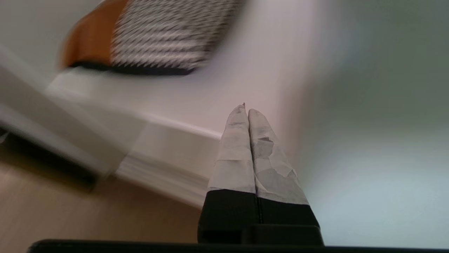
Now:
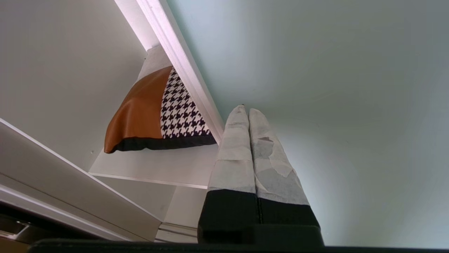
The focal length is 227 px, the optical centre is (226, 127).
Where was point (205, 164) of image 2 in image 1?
[158, 97]
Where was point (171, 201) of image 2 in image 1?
[140, 135]
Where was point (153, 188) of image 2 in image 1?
[122, 119]
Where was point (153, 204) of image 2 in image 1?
[120, 133]
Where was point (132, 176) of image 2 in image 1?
[88, 97]
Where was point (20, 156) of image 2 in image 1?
out of view
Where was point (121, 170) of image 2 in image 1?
[80, 90]
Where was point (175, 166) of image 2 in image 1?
[131, 94]
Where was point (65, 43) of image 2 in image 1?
out of view
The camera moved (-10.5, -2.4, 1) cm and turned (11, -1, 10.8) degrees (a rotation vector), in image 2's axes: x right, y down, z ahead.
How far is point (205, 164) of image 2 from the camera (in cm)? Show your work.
Same point in image 1: (158, 97)
Lens distortion: small
Corrected for the turn = (158, 97) rotated by (-11, 1, -10.8) degrees = (162, 153)
Disparity in x = 162 - 205 = -43 px
Pixels from centre = 162 - 226 = -64 px
Depth = (focal length * move right - pixels from centre * move ahead) / disparity = (227 * (-10.5) - (-64) * 1) / (-43) = (-2383.5 - (-64)) / (-43) = -2319.5 / (-43) = 53.9 cm
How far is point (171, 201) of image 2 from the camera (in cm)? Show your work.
Same point in image 1: (140, 135)
Lens distortion: small
Corrected for the turn = (140, 135) rotated by (-11, 1, -10.8) degrees = (149, 195)
Disparity in x = 149 - 171 = -22 px
Pixels from centre = 149 - 226 = -77 px
Depth = (focal length * move right - pixels from centre * move ahead) / disparity = (227 * (-10.5) - (-77) * 1) / (-22) = (-2383.5 - (-77)) / (-22) = -2306.5 / (-22) = 104.8 cm
